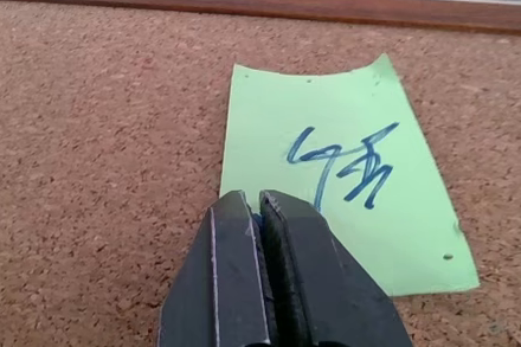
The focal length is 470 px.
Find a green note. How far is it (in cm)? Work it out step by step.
Position in the image: (384, 200)
Endpoints: (220, 188), (438, 172)
Size in pixels = √((438 − 220)² + (188 − 172)²) = 219 px
Actual size ≈ 5.6 cm
Distance from the camera = focal length × actual size / size in pixels = 470 × 5.6 / 219 = 12.0 cm
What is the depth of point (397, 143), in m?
0.127
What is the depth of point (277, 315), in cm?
7.0
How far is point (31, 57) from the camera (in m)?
0.173
